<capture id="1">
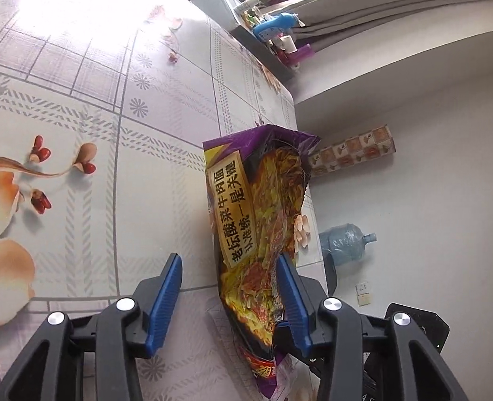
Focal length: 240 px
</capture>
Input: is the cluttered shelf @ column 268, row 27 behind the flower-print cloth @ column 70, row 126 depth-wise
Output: yes
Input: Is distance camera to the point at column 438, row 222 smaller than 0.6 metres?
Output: no
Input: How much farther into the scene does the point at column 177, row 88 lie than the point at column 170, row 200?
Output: about 0.04 metres
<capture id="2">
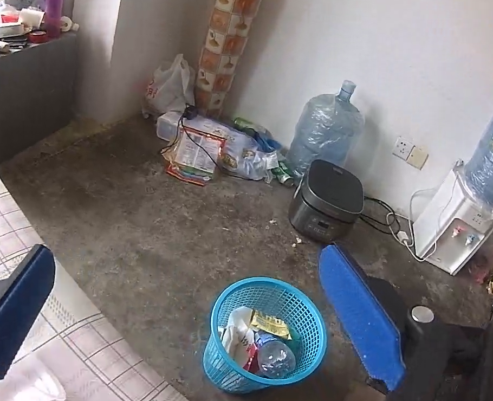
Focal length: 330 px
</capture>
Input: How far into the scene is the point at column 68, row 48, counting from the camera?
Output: about 1.02 metres
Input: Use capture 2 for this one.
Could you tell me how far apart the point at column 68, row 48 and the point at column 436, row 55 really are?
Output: about 1.53 metres
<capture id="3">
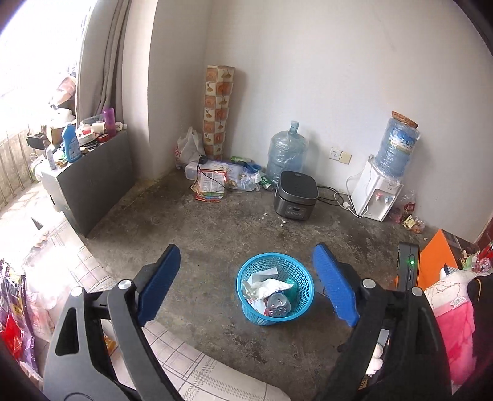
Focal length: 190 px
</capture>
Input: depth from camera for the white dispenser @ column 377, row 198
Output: about 1.15 metres
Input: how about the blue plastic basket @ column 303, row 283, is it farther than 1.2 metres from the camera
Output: no
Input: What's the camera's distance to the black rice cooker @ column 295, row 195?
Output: about 1.02 metres
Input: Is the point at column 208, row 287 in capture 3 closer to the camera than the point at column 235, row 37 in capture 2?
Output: yes
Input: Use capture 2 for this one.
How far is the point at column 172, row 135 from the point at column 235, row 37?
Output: about 0.52 metres
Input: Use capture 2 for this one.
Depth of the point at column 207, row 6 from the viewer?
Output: about 1.46 metres
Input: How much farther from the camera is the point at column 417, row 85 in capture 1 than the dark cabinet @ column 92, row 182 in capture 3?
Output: 0.41 metres
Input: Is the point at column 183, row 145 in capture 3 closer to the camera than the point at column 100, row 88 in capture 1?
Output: no
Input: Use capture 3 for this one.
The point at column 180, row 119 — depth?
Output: about 1.28 metres
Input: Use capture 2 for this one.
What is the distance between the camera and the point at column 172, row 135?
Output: about 1.35 metres
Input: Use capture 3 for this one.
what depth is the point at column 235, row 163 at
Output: about 1.49 metres
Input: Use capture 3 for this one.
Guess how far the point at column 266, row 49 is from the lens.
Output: about 1.07 metres
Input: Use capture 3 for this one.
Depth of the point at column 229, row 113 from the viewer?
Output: about 1.44 metres
